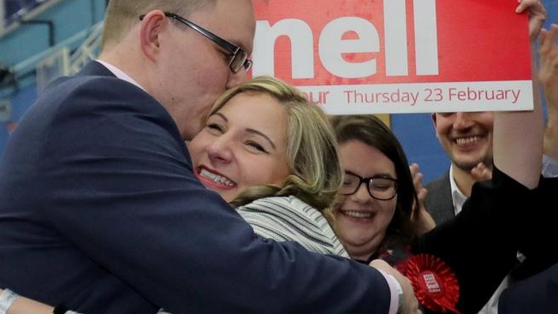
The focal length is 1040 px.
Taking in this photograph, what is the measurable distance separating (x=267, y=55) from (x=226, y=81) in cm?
65

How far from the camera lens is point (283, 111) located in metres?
2.01

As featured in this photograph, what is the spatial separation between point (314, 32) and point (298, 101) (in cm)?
45

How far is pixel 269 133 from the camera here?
1971mm

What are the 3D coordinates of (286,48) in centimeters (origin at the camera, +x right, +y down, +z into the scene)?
(2, -26, 245)

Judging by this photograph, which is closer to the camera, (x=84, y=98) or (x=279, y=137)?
(x=84, y=98)

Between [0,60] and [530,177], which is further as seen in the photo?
[0,60]

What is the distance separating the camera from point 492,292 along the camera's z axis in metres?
2.65

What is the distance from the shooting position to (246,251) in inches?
57.4

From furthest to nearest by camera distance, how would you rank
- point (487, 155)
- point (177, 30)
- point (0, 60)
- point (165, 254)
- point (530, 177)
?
point (0, 60)
point (487, 155)
point (530, 177)
point (177, 30)
point (165, 254)

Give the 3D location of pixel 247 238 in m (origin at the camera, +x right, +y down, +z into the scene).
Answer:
(-0.04, 0.12, 1.48)

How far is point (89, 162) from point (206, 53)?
0.36 m

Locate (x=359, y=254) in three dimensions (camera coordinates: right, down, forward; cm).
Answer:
(22, 26, 281)

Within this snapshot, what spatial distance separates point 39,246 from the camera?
5.01ft

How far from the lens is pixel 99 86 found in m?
1.54

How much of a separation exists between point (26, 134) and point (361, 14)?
1.10m

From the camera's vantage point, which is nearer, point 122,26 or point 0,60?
point 122,26

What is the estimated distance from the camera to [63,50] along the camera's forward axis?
472 inches

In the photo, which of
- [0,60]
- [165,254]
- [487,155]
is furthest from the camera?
[0,60]

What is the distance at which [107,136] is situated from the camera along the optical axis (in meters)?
1.50

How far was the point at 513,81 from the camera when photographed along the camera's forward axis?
2.38 m

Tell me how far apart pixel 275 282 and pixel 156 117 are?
0.32m

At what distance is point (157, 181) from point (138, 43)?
0.35 m
